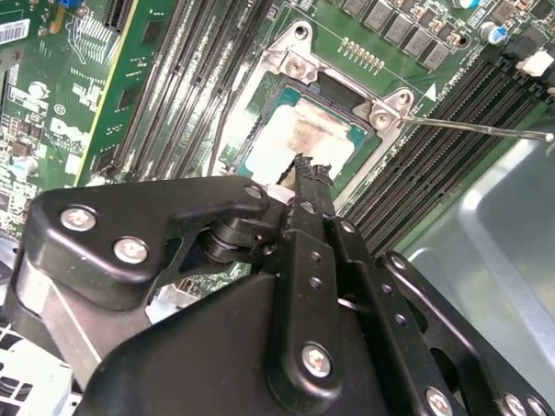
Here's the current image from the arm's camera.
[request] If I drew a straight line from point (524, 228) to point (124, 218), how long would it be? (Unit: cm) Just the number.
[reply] 16.6
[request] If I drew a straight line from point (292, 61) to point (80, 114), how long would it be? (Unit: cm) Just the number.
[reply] 10.6
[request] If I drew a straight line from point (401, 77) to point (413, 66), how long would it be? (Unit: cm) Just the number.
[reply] 0.7
